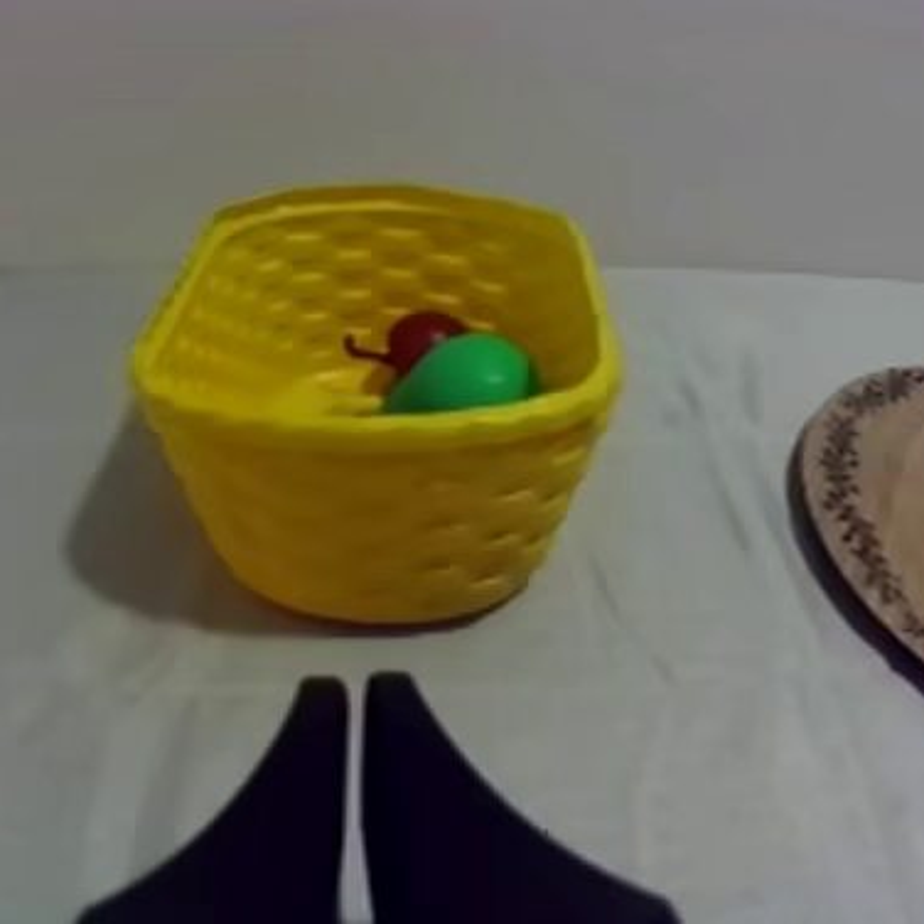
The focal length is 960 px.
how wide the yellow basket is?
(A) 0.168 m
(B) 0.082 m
A
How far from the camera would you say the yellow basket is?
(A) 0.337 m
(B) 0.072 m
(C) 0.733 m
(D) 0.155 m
A
